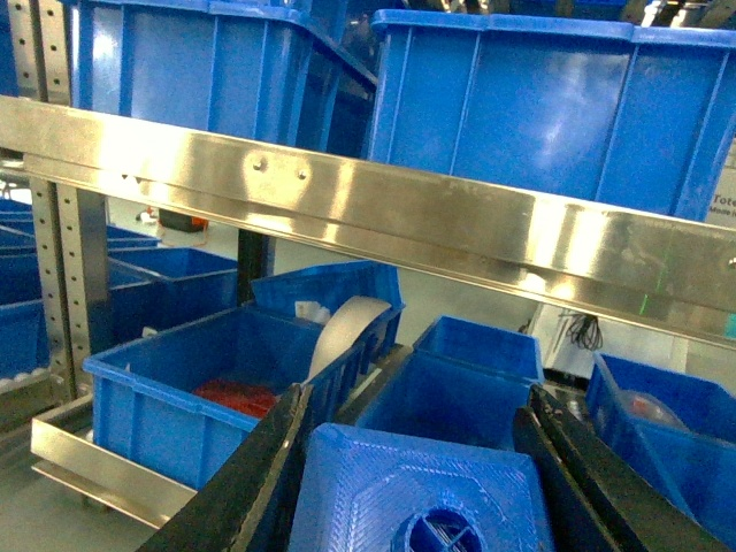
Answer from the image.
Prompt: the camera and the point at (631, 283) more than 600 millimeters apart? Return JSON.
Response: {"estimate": false}

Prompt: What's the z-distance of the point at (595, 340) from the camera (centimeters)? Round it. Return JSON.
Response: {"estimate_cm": 167}

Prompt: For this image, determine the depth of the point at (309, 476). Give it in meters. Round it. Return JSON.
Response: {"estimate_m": 0.11}

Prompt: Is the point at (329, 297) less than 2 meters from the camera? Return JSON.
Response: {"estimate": true}

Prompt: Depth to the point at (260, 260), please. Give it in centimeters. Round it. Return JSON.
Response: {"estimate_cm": 152}

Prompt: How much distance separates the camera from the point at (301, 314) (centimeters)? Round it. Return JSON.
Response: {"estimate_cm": 126}

